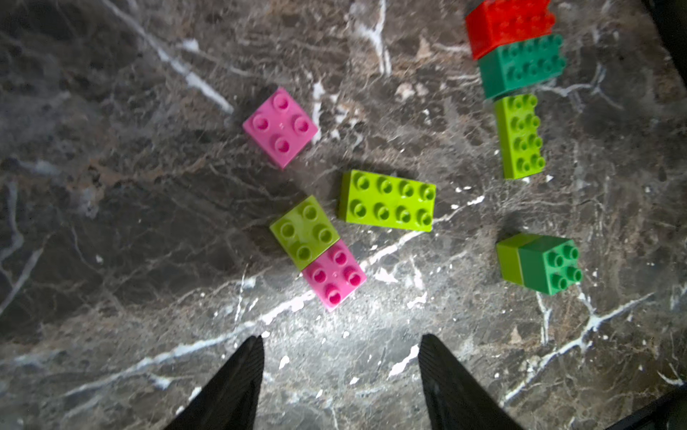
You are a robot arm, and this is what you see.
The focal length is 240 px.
<question>If this image were projected onto a thin translucent screen, which side of the lime green lego brick at (519, 123) would the pink brick at (280, 126) seem to be on, left or right, to someone standing beside the projector?
Options: left | right</question>
<answer>left</answer>
<question>Which would survive longer if the image were gradually cropped from the right: the pink brick at (280, 126) or the lime green lego brick at (519, 123)?
Options: the lime green lego brick | the pink brick</question>
<answer>the pink brick</answer>
